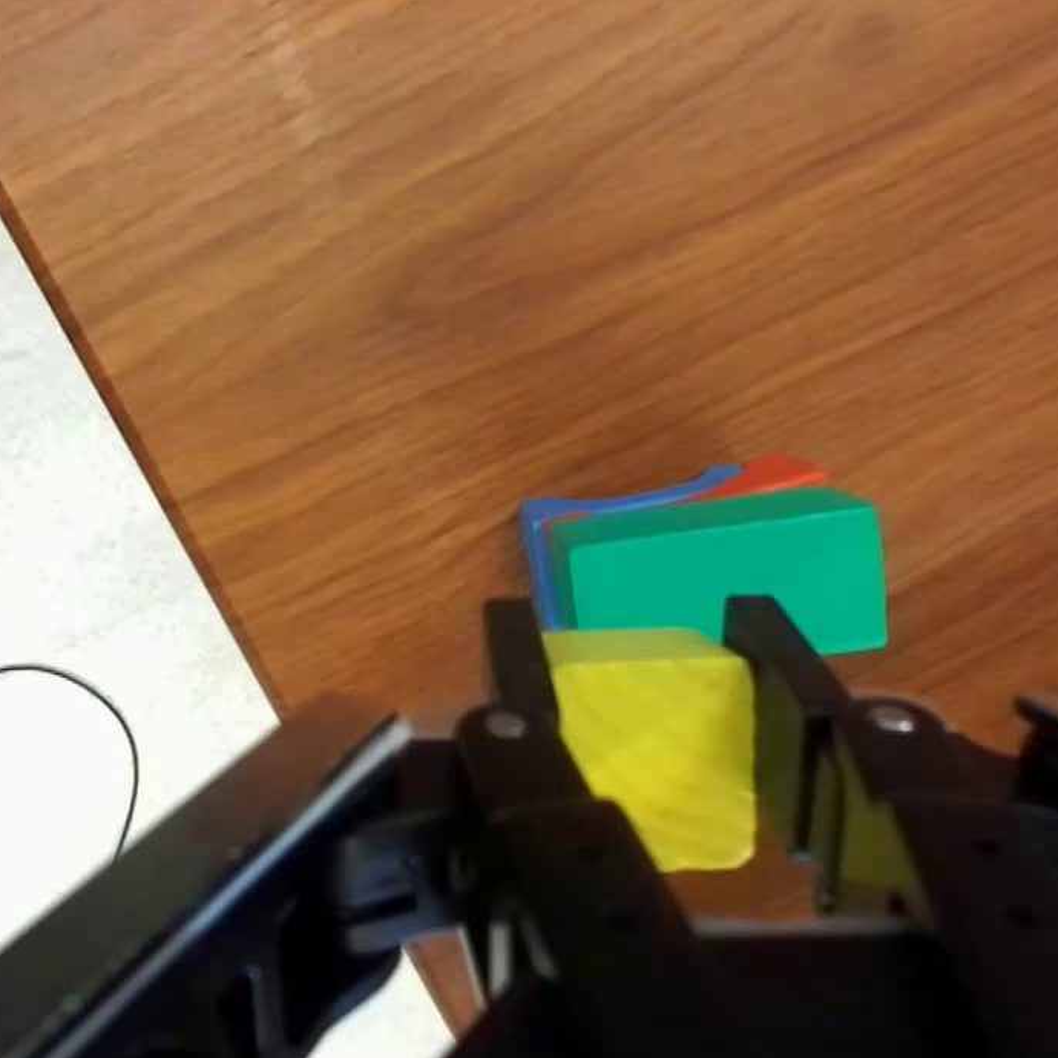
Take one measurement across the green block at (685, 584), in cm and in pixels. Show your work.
Real size: about 6.1 cm
Opposite edges: (560, 599), (882, 563)
Size in the image = sqrt((882 - 560)^2 + (599 - 563)^2) = 324 px
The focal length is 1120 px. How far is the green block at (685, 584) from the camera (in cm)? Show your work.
Distance from the camera = focal length * real size / size in the image = 1120 * 6.1 / 324 = 21.1 cm
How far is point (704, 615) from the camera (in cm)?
21.4
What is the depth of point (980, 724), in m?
0.32
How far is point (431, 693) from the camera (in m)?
0.31
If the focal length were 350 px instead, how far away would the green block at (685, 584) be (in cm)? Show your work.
Distance from the camera = focal length * real size / size in the image = 350 * 6.1 / 324 = 6.6 cm
